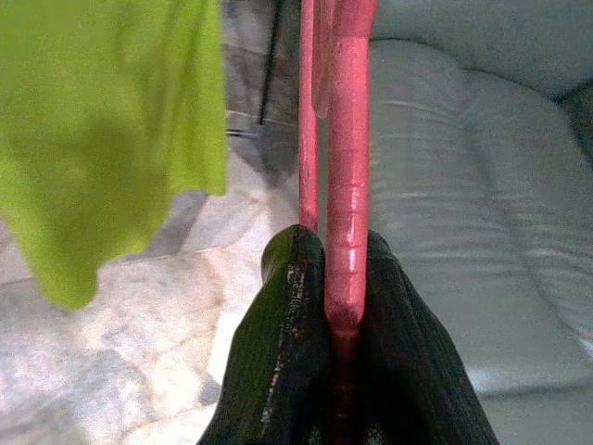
the point at (x=247, y=243) observed depth - 874 mm
the point at (x=460, y=251)/the point at (x=337, y=174) closer to camera - the point at (x=337, y=174)
front-most of the point at (x=125, y=383), the point at (x=69, y=63) - the point at (x=69, y=63)
